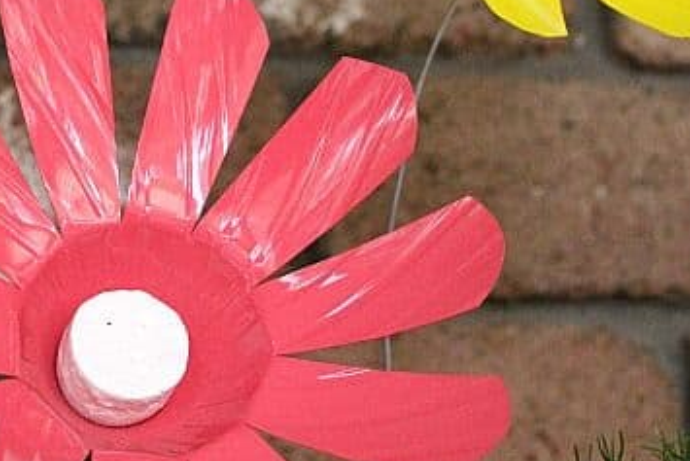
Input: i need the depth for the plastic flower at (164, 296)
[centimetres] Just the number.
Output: 59
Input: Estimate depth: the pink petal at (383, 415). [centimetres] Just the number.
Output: 57
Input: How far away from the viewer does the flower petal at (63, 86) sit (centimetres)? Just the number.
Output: 60
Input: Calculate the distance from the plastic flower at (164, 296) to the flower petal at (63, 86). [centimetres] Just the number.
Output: 5
